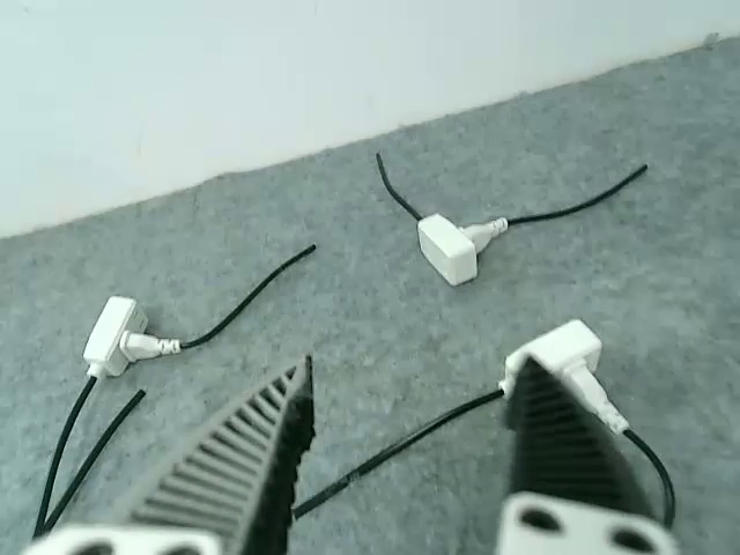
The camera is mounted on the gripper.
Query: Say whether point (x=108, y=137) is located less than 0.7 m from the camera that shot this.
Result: yes
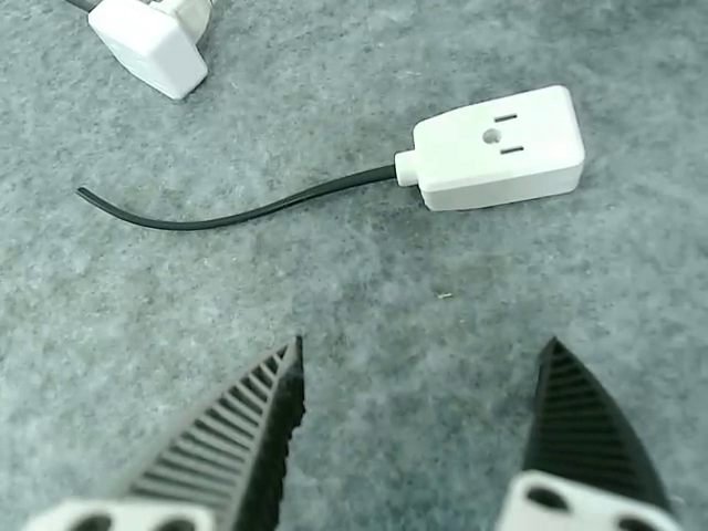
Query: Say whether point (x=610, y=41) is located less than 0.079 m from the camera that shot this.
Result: no
